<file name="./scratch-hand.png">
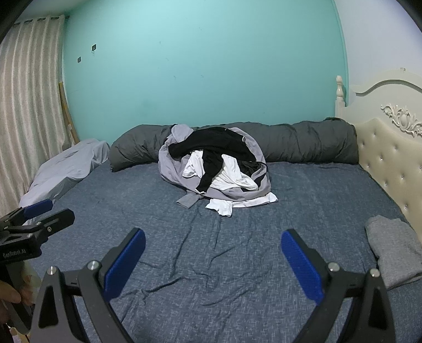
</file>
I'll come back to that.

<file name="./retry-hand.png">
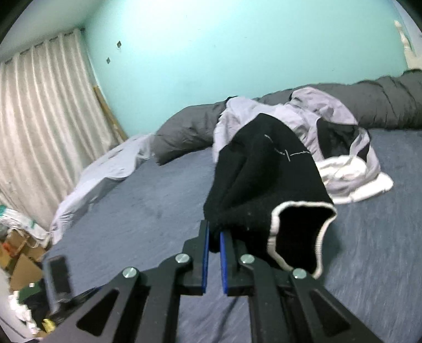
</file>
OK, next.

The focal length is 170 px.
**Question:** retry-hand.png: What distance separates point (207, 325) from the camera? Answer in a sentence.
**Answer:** The picture puts point (207, 325) at a depth of 7.5in.

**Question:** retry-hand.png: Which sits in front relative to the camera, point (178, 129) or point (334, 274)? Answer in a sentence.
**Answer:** Looking at point (178, 129) and point (334, 274), what sits nearer the lens is point (334, 274).

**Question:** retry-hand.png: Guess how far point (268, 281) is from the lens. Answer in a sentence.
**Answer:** Point (268, 281) appears at a camera distance of 2.2in.

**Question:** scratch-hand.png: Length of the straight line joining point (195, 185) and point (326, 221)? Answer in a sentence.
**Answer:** The straight-line distance between point (195, 185) and point (326, 221) is 22.8in.

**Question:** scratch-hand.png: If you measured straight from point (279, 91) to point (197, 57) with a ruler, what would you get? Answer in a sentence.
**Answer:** The segment joining point (279, 91) and point (197, 57) has a length of 25.7in.

